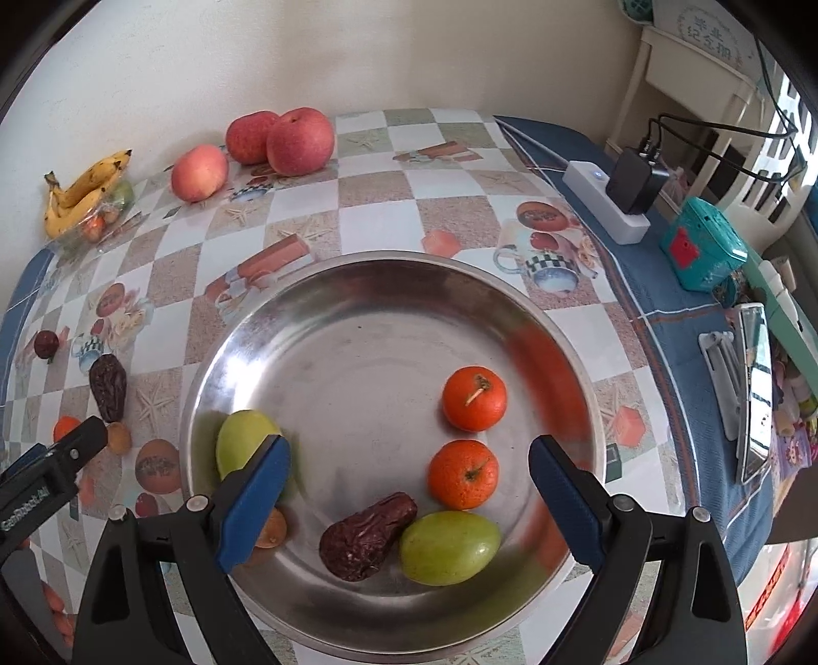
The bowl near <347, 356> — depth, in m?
Its depth is about 0.196 m.
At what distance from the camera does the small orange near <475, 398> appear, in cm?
I'd estimate 15.4 cm.
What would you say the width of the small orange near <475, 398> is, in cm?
Looks like 3.5 cm.
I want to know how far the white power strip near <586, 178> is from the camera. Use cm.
26.6 cm or so.
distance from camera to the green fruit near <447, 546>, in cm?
I'd estimate 12.0 cm.
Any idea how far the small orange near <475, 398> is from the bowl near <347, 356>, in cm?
About 8.6 cm, straight-line.
